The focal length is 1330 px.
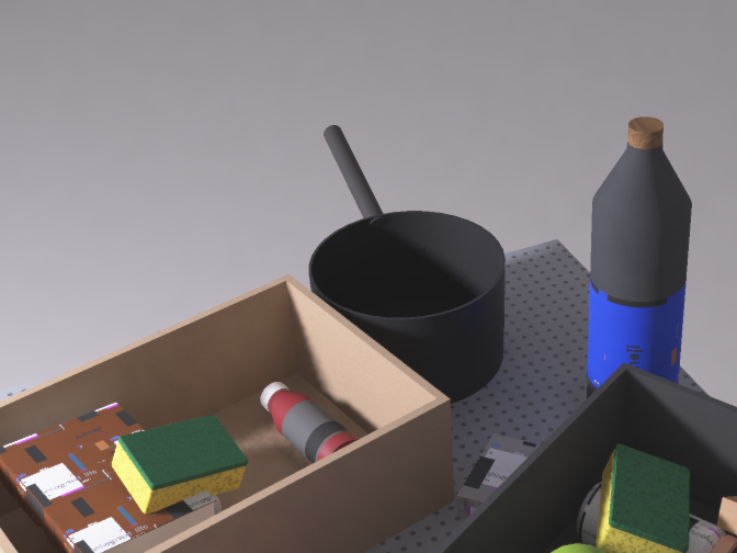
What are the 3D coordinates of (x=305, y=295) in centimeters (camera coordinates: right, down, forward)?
(-6.2, 1.9, 130.3)

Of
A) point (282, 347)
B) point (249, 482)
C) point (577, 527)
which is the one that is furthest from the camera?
point (282, 347)

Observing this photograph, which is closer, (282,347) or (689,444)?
(689,444)

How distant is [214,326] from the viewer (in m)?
1.297

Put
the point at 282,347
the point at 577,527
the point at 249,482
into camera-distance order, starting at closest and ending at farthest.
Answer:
the point at 577,527
the point at 249,482
the point at 282,347

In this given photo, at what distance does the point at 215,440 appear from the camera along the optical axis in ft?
3.731

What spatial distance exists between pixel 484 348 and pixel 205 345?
27.6 cm

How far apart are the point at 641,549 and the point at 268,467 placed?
38.4 cm

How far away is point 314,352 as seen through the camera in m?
1.337

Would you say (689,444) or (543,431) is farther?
(543,431)

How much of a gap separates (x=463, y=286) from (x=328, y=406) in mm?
218

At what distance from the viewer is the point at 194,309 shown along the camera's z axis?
2.788m

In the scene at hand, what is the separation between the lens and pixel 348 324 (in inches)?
49.52

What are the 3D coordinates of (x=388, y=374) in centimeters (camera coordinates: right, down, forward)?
(1.9, 9.0, 121.7)

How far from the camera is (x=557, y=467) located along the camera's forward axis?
1123 millimetres

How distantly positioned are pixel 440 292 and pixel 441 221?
92 mm

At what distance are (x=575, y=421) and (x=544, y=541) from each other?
113 millimetres

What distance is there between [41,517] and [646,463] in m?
0.508

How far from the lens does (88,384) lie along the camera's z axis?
123.7cm

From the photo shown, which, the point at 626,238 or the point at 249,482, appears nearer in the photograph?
the point at 626,238

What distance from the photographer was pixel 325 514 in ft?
3.680

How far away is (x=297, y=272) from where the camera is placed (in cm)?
287.8

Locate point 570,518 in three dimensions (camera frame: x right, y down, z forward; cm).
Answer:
(18.0, 21.5, 118.0)
